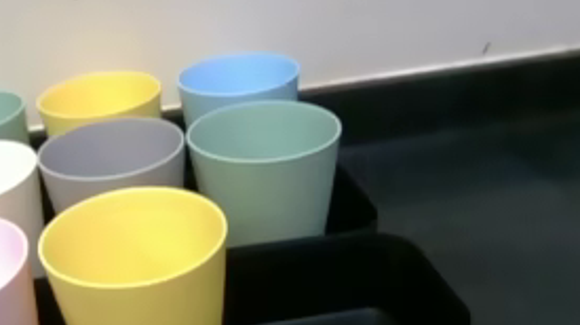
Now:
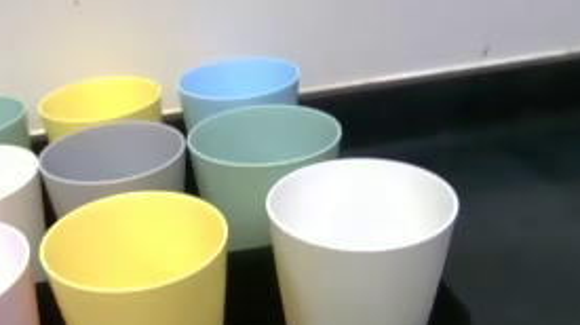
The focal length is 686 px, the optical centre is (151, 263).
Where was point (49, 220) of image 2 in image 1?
[48, 216]
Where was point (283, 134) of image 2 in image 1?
[283, 130]
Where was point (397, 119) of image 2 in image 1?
[397, 115]
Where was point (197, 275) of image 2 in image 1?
[195, 271]
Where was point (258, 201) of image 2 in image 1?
[257, 197]
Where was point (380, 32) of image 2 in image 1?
[381, 28]
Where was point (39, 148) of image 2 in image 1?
[37, 144]
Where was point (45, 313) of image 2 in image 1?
[43, 309]
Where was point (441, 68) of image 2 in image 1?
[442, 65]
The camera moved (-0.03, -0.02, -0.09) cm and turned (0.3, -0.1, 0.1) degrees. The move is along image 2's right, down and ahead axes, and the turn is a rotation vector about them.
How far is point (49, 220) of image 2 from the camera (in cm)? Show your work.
In image 1: (48, 216)
Lens distortion: small
Without the rotation = (48, 216) rotated by (-0.3, 0.1, -0.1) degrees = (49, 220)
Disparity in x = 49 - 49 = 0 px, too small to triangulate
Depth by eye ≈ 38.2 cm
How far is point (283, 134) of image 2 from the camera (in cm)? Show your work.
In image 1: (283, 130)
Lens distortion: small
Without the rotation = (283, 130) rotated by (-0.3, 0.1, -0.1) degrees = (284, 133)
Disparity in x = 284 - 283 = 1 px, too small to triangulate
Depth by eye ≈ 37.0 cm
